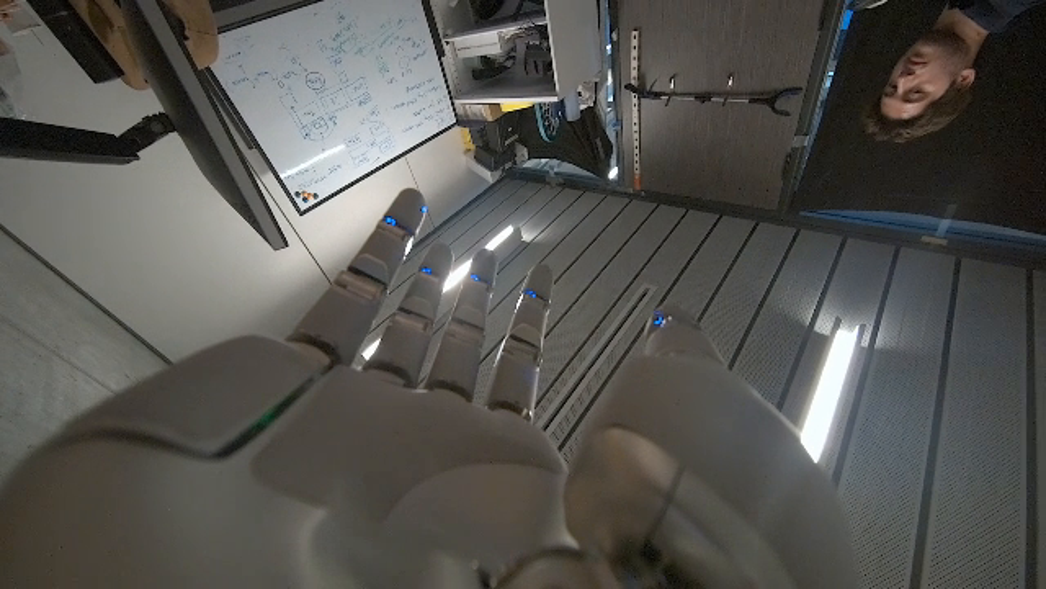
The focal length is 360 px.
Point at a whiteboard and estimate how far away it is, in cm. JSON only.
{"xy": [329, 72], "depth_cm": 186.3}
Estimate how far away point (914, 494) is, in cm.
114.7
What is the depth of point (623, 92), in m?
2.242
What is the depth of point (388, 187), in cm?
251.3
